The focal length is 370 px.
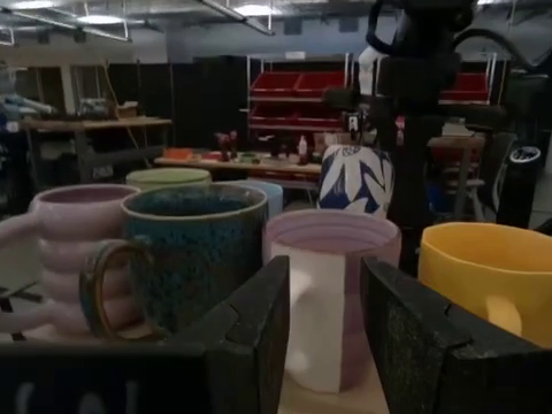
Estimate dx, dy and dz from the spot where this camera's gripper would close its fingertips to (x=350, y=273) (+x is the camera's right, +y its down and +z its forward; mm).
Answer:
(25, 16, 92)

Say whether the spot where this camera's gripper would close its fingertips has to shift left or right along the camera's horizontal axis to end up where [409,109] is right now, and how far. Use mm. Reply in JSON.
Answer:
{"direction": "right", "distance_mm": 114}

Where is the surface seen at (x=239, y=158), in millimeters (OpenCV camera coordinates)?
(-336, -459, 3541)

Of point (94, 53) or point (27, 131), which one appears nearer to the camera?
point (27, 131)

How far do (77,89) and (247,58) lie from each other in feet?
7.538

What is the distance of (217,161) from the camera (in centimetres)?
342.3

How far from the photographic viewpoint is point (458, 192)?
3031 mm

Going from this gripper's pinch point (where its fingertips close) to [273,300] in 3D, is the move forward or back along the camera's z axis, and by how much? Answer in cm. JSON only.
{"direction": "back", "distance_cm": 3.2}

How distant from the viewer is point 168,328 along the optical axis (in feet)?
0.830

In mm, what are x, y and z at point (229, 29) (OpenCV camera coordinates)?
(-622, -2395, 5064)

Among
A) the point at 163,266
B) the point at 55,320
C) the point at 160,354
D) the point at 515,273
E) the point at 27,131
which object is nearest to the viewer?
the point at 160,354

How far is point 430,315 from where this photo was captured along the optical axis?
6.7cm

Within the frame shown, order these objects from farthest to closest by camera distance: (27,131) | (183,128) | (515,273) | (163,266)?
1. (183,128)
2. (27,131)
3. (163,266)
4. (515,273)

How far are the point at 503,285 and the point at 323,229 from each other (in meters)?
0.119

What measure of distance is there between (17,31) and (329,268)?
245.13 inches

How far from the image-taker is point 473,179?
2.952m

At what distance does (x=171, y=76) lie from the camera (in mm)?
4853

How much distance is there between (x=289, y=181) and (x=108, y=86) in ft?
10.521

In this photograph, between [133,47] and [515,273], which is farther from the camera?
[133,47]

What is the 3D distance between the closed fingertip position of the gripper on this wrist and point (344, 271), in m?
0.095

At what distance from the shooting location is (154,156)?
12.397ft

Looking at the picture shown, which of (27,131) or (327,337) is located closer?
(327,337)

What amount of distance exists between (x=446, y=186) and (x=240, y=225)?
10.584 ft

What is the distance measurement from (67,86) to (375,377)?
5804 millimetres

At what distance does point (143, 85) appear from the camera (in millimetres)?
4872

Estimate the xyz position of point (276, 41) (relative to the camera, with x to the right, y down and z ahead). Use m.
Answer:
(0.014, -2.228, 5.043)

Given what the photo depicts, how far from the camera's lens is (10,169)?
3.610m
